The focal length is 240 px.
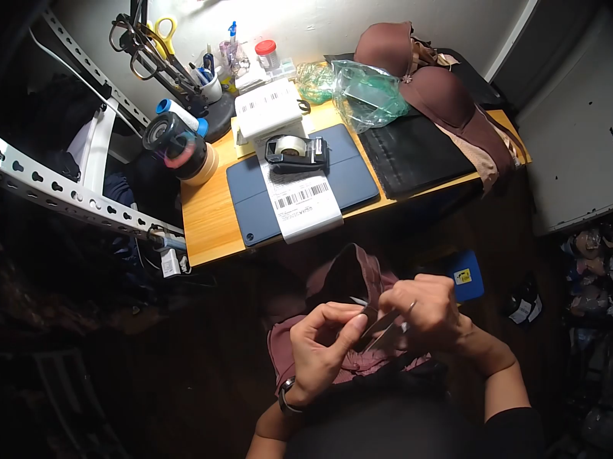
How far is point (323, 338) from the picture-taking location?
0.798 ft

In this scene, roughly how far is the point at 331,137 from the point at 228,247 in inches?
10.62

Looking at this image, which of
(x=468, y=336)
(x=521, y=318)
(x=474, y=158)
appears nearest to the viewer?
(x=468, y=336)

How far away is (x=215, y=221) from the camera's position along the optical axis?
409 mm

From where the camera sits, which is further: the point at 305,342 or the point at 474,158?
the point at 474,158

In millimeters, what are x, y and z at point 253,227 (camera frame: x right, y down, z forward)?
(-90, -4, 389)

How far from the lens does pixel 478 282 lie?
50.8 cm

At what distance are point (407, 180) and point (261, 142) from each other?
267 millimetres

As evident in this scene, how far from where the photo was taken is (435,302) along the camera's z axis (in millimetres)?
178

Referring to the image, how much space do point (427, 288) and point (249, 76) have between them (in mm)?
495

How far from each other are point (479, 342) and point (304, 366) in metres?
0.207

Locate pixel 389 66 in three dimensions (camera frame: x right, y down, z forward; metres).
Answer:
(0.155, -0.322, 0.359)

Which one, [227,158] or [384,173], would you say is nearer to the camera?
[384,173]

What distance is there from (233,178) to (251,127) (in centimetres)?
11.1

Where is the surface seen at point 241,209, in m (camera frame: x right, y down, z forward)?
(-0.115, -0.035, 0.402)

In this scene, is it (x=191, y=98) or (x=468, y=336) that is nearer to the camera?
(x=468, y=336)

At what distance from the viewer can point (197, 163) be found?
0.385m

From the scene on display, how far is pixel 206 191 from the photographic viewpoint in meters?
0.430

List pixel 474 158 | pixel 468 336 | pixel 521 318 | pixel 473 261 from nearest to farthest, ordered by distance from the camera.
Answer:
pixel 468 336, pixel 474 158, pixel 473 261, pixel 521 318

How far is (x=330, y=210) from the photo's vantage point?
37.5 centimetres

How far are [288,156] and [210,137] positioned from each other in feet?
0.684

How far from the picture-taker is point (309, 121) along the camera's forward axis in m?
0.434

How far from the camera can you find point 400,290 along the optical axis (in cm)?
19.1
